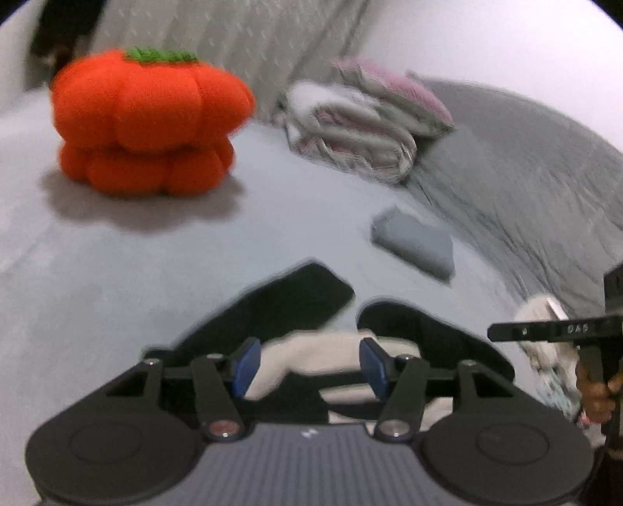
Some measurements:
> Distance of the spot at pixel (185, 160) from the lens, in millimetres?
413 millimetres
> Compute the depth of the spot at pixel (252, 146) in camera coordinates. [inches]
34.4 inches
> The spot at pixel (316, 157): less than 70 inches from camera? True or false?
true
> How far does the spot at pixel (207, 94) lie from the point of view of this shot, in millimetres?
326 millimetres
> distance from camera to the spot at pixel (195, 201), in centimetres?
45.3 centimetres
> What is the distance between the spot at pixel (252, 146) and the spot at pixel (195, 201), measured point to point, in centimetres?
51.5 centimetres
